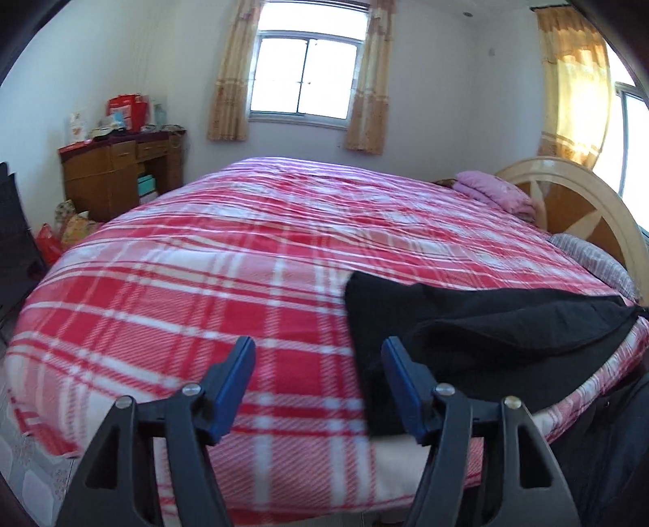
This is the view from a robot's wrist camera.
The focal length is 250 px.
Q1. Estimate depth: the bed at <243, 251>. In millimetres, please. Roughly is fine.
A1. Approx. 241 mm.

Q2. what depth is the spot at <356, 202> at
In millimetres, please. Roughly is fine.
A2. Approx. 581 mm.

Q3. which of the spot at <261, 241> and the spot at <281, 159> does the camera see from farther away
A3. The spot at <281, 159>.

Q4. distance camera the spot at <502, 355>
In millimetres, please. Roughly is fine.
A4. Approx. 145 mm.

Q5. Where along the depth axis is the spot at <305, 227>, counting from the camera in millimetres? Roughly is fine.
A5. Approx. 339 mm.

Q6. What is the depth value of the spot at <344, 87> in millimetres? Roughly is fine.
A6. Approx. 1891 mm.

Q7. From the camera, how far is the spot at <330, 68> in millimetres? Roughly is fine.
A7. Approx. 1782 mm.

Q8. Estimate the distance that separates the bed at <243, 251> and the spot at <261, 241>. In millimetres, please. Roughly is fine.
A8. Approx. 39 mm.

